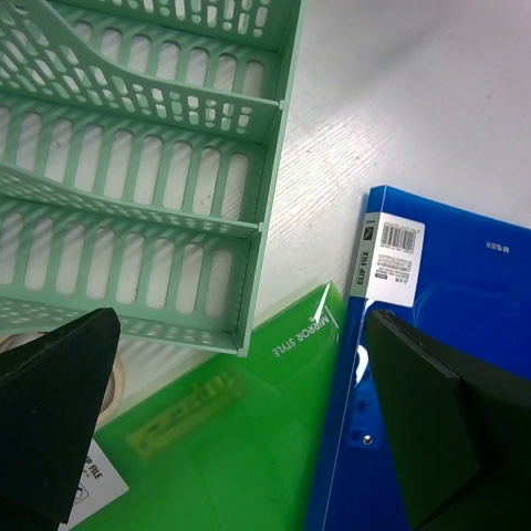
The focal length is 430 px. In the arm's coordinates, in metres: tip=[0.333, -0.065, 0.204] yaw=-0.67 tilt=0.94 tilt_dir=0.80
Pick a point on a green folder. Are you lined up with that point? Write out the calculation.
Green folder: pixel (216, 453)
Spot straight below the gripper: (219, 304)
Gap right in the picture ≈ -0.004 m
Gap up in the picture ≈ -0.119 m
Picture right, in the arm's axes = (cos(yaw), sin(yaw)) = (cos(-0.67), sin(-0.67)) = (0.784, -0.621)
Picture up, in the arm's axes = (-sin(yaw), cos(yaw)) = (0.621, 0.784)
Move = gap right · picture right + gap up · picture up = -0.004 · (0.784, -0.621) + (-0.119) · (0.621, 0.784) = (-0.077, -0.091) m
Target = tip + move = (0.333, -0.065) + (-0.077, -0.091) = (0.256, -0.156) m
Distance to move = √((-0.077)² + (-0.091)²) = 0.119 m
Lined up (within 0.02 m)? 0.119 ≥ 0.02, so no
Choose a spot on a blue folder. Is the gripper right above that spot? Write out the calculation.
Blue folder: pixel (506, 292)
Spot straight below the gripper: (219, 304)
Gap right in the picture ≈ 0.249 m
Gap up in the picture ≈ 0.007 m
Picture right, in the arm's axes = (cos(yaw), sin(yaw)) = (cos(-0.67), sin(-0.67)) = (0.784, -0.621)
Picture up, in the arm's axes = (-sin(yaw), cos(yaw)) = (0.621, 0.784)
Move = gap right · picture right + gap up · picture up = 0.249 · (0.784, -0.621) + 0.007 · (0.621, 0.784) = (0.200, -0.149) m
Target = tip + move = (0.333, -0.065) + (0.200, -0.149) = (0.533, -0.214) m
Distance to move = √(0.200² + (-0.149)²) = 0.249 m
Lined up (within 0.02 m)? 0.249 ≥ 0.02, so no
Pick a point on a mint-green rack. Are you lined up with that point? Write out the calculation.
Mint-green rack: pixel (91, 143)
Spot straight below the gripper: (219, 304)
Gap right in the picture ≈ -0.100 m
Gap up in the picture ≈ 0.128 m
Picture right, in the arm's axes = (cos(yaw), sin(yaw)) = (cos(-0.67), sin(-0.67)) = (0.784, -0.621)
Picture up, in the arm's axes = (-sin(yaw), cos(yaw)) = (0.621, 0.784)
Move = gap right · picture right + gap up · picture up = -0.100 · (0.784, -0.621) + 0.128 · (0.621, 0.784) = (0.001, 0.162) m
Target = tip + move = (0.333, -0.065) + (0.001, 0.162) = (0.334, 0.097) m
Distance to move = √(0.001² + 0.162²) = 0.162 m
Lined up (within 0.02 m)? 0.162 ≥ 0.02, so no
